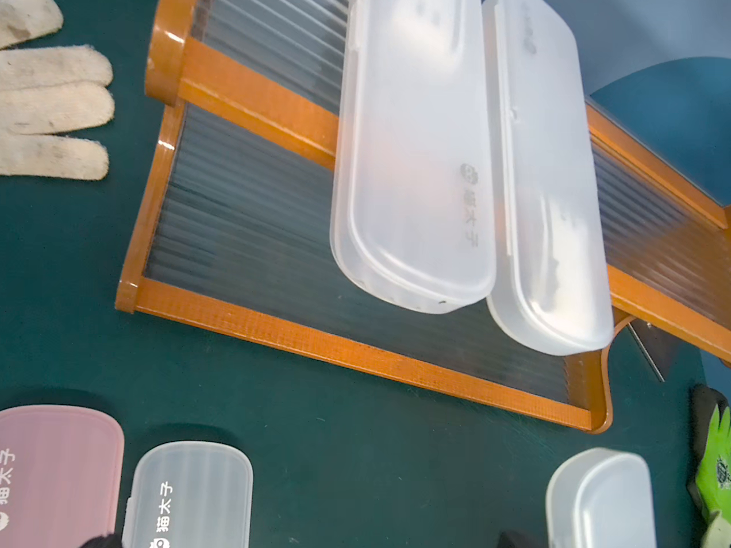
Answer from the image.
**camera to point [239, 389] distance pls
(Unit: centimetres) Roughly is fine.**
About 26 cm.

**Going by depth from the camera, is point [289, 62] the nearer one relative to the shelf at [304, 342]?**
Yep.

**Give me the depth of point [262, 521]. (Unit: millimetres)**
About 240 mm.

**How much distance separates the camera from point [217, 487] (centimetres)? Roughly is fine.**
About 22 cm.

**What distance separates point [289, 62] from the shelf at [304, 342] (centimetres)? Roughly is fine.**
About 17 cm.

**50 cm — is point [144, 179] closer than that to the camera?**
Yep.

